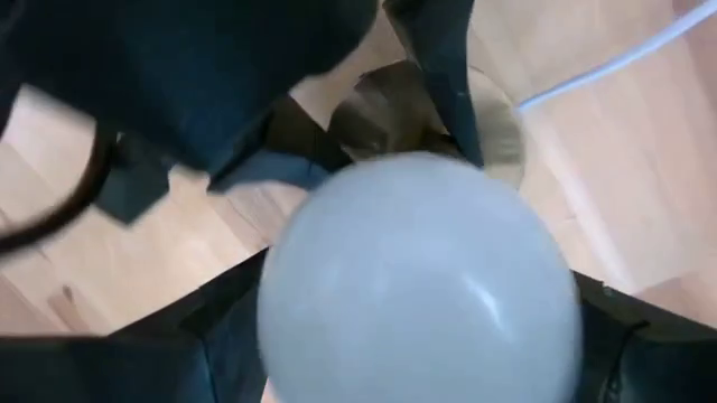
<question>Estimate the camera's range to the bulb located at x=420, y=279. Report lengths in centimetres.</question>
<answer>The bulb located at x=420, y=279 sits about 6.2 cm away.</answer>
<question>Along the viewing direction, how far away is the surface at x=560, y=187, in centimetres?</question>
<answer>19.5 cm.</answer>
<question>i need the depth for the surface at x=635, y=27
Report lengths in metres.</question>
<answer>Depth: 0.166 m.</answer>
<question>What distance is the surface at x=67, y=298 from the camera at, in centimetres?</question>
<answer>Around 26.6 cm.</answer>
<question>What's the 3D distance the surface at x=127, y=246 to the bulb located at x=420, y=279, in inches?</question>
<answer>About 9.7 in, straight-line.</answer>
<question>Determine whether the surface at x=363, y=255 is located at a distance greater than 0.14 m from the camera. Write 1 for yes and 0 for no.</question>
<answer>0</answer>
